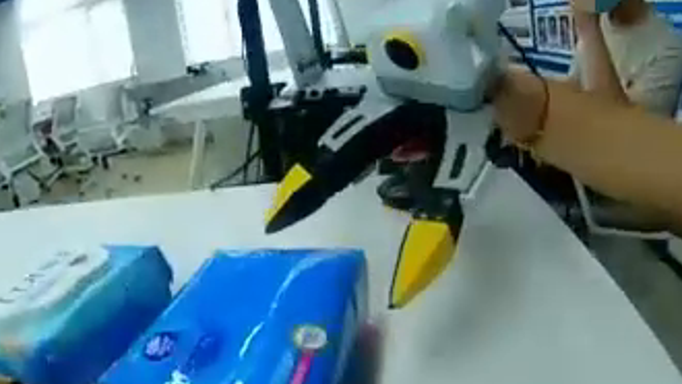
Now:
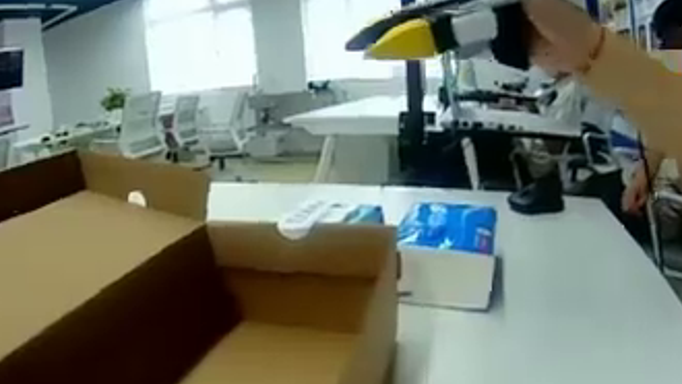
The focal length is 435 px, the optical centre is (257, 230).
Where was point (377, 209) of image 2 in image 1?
[152, 252]
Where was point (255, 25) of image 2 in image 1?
[128, 16]
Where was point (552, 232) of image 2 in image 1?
hidden
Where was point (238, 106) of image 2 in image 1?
[115, 101]
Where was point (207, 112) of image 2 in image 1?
[87, 111]
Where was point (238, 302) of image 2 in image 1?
out of view
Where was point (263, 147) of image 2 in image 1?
[148, 138]
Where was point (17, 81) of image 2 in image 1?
out of view
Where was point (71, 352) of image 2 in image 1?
out of view
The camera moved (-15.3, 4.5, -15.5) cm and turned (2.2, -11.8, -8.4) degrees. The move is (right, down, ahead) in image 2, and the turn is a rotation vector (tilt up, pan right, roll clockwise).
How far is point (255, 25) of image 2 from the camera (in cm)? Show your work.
Match in image 1: (128, 16)
Lens distortion: too large to triangulate
Depth ≈ 454.0 cm
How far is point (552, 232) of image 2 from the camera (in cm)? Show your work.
Match in image 1: hidden, so can't triangulate
Depth ≈ 47.5 cm
